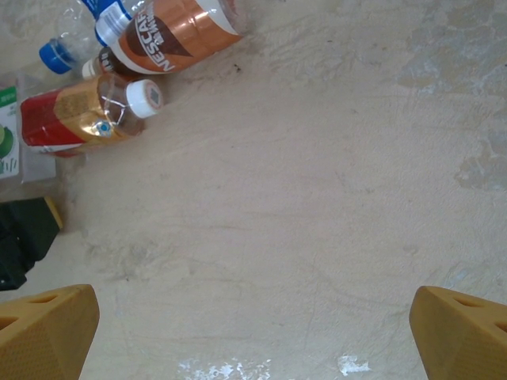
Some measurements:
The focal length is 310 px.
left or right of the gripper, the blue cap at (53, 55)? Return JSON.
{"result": "left"}
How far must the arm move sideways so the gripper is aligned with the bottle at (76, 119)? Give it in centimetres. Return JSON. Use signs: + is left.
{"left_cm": 15.1}
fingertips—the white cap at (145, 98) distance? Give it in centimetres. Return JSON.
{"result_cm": 21.7}
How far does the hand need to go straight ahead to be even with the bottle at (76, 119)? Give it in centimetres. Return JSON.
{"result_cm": 19.0}
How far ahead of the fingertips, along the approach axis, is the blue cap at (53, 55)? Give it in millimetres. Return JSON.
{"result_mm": 267}
